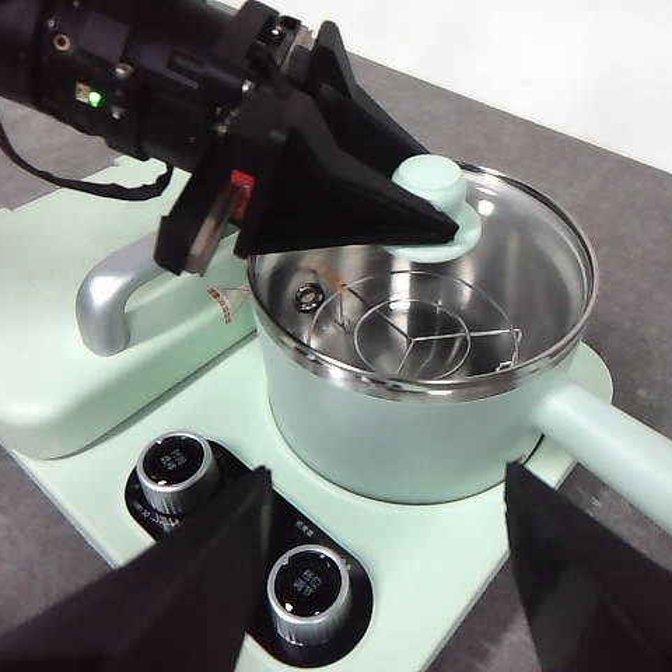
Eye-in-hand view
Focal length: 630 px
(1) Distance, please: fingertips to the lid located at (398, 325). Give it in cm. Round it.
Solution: 21 cm
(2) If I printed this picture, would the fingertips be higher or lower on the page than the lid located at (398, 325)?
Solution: lower
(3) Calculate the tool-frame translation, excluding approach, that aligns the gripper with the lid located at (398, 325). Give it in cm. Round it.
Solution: 1 cm right; 4 cm down
